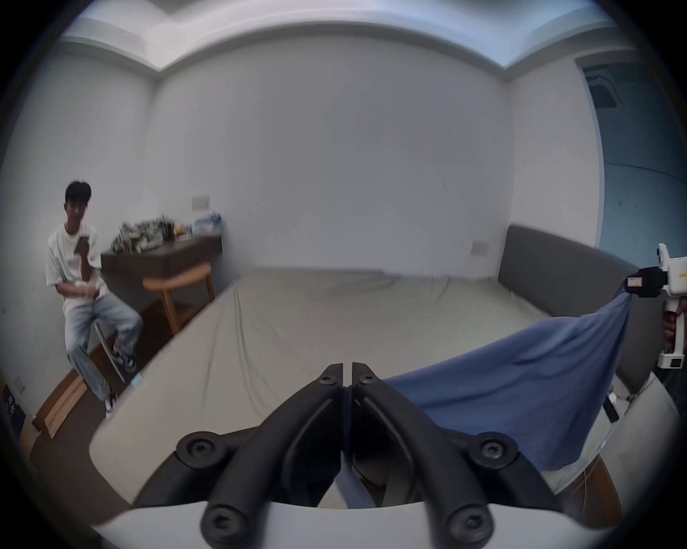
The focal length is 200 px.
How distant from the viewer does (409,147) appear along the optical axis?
1170 millimetres

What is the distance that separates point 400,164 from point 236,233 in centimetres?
126.6

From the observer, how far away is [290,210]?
131.8 cm

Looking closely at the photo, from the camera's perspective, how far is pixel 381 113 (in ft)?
3.57

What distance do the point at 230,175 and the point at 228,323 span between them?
1.08 meters

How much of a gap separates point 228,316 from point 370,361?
631 millimetres

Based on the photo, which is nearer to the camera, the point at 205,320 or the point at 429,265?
the point at 205,320

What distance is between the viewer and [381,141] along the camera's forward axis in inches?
45.69

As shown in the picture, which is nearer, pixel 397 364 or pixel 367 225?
pixel 397 364

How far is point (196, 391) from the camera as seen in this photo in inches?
16.47

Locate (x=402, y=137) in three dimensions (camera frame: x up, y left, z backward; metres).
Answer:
(0.926, -0.394, -1.148)

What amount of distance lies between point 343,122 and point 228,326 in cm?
136.4

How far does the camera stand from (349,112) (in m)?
1.09

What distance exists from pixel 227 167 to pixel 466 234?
1.84 m

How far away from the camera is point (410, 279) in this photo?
1.37m

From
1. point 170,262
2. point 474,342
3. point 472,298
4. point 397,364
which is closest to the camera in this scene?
point 397,364

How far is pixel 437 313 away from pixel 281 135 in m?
1.46

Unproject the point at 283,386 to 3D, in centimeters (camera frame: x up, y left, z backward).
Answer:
(-31.8, 16.9, -50.6)

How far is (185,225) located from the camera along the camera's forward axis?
4.243 feet

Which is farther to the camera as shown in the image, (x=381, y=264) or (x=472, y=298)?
(x=381, y=264)

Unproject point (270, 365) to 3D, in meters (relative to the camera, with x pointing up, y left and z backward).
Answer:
(-0.287, 0.231, -0.579)

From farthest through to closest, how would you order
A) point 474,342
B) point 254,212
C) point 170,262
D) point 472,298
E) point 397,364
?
point 254,212 → point 472,298 → point 170,262 → point 474,342 → point 397,364

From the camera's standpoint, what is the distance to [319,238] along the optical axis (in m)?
1.39
